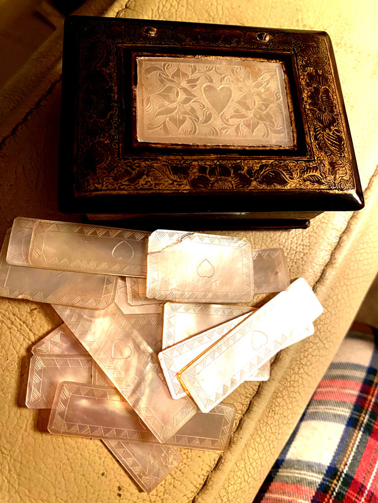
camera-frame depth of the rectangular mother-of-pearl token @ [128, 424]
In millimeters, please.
217 millimeters
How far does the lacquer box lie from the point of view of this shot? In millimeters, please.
205 millimeters
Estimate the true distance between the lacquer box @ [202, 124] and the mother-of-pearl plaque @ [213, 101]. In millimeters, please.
9 millimeters
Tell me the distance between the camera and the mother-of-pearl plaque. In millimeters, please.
208 millimeters
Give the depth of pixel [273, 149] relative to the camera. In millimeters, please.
206 millimeters
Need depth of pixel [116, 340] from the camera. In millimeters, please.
219 millimeters
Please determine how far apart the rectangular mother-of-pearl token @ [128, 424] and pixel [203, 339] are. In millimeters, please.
38 millimeters
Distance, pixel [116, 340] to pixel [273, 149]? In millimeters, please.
82 millimeters
